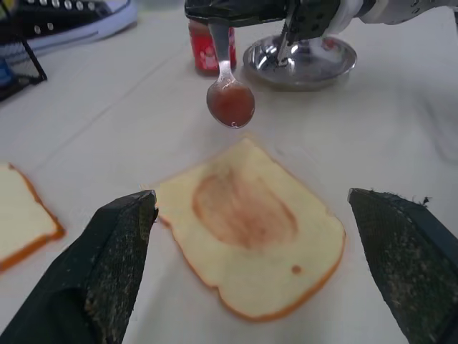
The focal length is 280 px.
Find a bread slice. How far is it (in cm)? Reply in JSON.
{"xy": [255, 234], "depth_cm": 20.4}
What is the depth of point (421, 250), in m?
0.06
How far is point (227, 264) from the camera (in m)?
0.19
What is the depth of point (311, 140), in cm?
28.1
